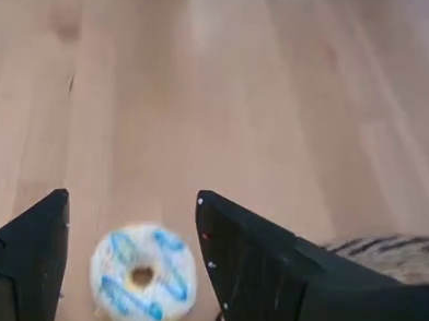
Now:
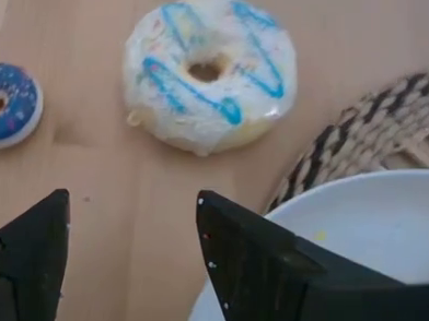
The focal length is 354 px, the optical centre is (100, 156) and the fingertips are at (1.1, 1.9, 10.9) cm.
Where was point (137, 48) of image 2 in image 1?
[98, 267]
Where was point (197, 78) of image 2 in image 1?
[136, 284]
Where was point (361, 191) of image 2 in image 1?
out of view
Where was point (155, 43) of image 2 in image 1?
[109, 264]
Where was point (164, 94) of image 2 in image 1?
[115, 302]
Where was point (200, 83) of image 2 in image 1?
[136, 292]
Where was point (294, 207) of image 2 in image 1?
out of view
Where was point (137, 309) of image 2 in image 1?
out of view
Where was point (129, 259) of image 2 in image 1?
out of view
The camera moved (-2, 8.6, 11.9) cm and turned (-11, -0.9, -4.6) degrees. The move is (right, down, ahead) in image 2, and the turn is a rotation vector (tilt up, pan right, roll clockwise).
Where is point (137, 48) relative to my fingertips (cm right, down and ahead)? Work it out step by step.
Match in image 1: (98, 267)
Lens distortion: small
With the camera's turn undone = (98, 267) rotated by (11, 0.9, 4.6) degrees = (98, 196)
Parallax in y = 196 - 48 = 148 px
Pixels from centre = 196 - 156 = 40 px
Depth = (focal length * move down - pixels from centre * move ahead) / parallax = (354 * 8.6 - 40 * 11.9) / 148 = (3044.4 - 476) / 148 = 2568.4 / 148 = 17.4 cm
Right of the camera = (x - centre x) * depth / focal length = (137 - 100) * 17.4 / 354 = 1.8 cm
Down from the camera = (y - centre y) * depth / focal length = (48 - 156) * 17.4 / 354 = -5.3 cm
Offset = (right, down, depth) - fingertips = (1.8, -5.3, 17.4) - (1.1, 1.9, 10.9) = (0.7, -7.2, 6.5) cm
Between the fingers? no
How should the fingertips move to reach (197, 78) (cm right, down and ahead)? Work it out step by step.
Match in image 1: (136, 284)
Lens distortion: small
With the camera's turn undone = (136, 284) rotated by (11, 0.9, 4.6) degrees = (132, 214)
Parallax in y = 214 - 78 = 136 px
Pixels from centre = 214 - 156 = 58 px
Depth = (focal length * move down - pixels from centre * move ahead) / parallax = (354 * 8.6 - 58 * 11.9) / 136 = (3044.4 - 690.2) / 136 = 2354.2 / 136 = 17.3 cm
Right of the camera = (x - centre x) * depth / focal length = (197 - 100) * 17.3 / 354 = 4.7 cm
Down from the camera = (y - centre y) * depth / focal length = (78 - 156) * 17.3 / 354 = -3.8 cm
Offset = (right, down, depth) - fingertips = (4.7, -3.8, 17.3) - (1.1, 1.9, 10.9) = (3.6, -5.7, 6.4) cm
Between the fingers? no
